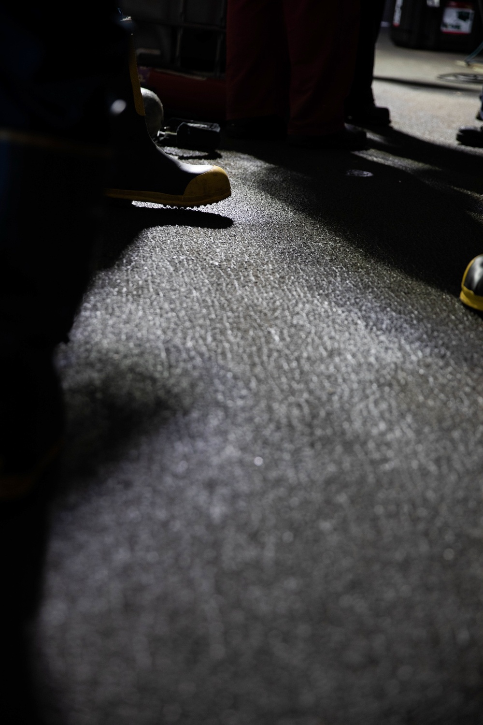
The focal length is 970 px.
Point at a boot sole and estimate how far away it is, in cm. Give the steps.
Pixel: (163, 197)
Edge pixels: (104, 193), (230, 195)
Span in the image = √((230 − 104)² + (195 − 193)²) = 126 px
Physical span ≈ 22.2 cm
Depth = focal length × physical span / span in the image = 970 × 22.2 / 126 = 170.9 cm
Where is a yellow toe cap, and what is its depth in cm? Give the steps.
Pixel: (208, 188)
Edge pixels: (182, 200), (227, 177)
Span in the image = √((227 − 182)² + (200 − 177)²) = 51 px
Physical span ≈ 9.0 cm
Depth = focal length × physical span / span in the image = 970 × 9.0 / 51 = 171.2 cm
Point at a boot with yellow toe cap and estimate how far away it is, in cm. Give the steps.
Pixel: (153, 162)
Edge pixels: (112, 109), (193, 205)
Span in the image = √((193 − 112)² + (205 − 109)²) = 126 px
Physical span ≈ 21.9 cm
Depth = focal length × physical span / span in the image = 970 × 21.9 / 126 = 168.6 cm
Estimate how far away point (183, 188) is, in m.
1.70
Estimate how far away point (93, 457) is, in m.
1.11
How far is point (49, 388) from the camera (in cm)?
108.2
